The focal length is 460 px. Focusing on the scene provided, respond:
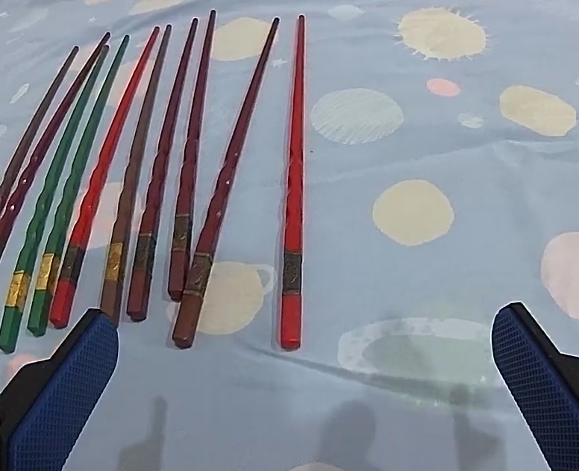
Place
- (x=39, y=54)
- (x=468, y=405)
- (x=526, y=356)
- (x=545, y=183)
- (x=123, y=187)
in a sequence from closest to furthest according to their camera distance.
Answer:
(x=526, y=356)
(x=468, y=405)
(x=545, y=183)
(x=123, y=187)
(x=39, y=54)

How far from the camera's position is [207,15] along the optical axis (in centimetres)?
32.3

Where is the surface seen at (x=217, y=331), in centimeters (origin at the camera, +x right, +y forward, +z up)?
(-2.8, 17.6, -3.7)

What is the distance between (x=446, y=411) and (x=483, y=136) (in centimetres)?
14.2

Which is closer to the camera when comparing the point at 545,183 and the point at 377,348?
the point at 377,348

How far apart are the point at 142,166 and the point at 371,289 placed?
0.13 meters

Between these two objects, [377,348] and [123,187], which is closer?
[377,348]

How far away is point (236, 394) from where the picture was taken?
0.16 m

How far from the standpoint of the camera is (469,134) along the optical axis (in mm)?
222

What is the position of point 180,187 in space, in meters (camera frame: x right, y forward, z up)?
(-0.052, 0.217, 0.022)

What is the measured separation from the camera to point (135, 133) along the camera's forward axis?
0.795 feet

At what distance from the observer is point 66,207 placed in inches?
8.52

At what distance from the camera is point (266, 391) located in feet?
0.52

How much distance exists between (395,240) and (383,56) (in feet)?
0.46

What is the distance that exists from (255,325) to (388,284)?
54mm

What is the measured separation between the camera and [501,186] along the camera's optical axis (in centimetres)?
20.0

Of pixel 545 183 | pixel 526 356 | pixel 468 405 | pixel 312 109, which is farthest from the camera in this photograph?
pixel 312 109

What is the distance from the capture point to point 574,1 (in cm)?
30.7

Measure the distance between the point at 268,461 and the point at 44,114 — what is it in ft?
0.84

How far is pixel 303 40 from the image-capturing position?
0.28 meters

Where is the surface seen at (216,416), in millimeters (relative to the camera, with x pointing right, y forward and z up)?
(-26, 156, -65)

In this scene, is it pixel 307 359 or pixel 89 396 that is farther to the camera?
pixel 307 359

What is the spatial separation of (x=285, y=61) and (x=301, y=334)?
18.0cm
